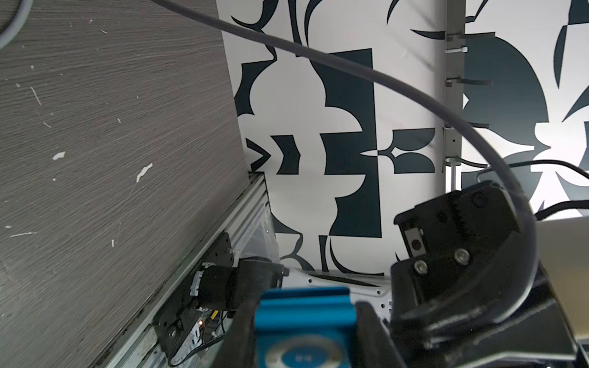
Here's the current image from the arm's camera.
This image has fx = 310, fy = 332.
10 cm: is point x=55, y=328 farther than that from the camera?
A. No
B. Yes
B
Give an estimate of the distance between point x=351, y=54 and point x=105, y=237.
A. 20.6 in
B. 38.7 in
A
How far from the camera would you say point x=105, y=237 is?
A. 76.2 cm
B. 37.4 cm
B
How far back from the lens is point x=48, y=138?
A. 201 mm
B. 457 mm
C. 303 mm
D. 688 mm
C
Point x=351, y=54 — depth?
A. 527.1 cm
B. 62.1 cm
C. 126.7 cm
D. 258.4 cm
B
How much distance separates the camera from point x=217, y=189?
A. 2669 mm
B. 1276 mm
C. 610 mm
C
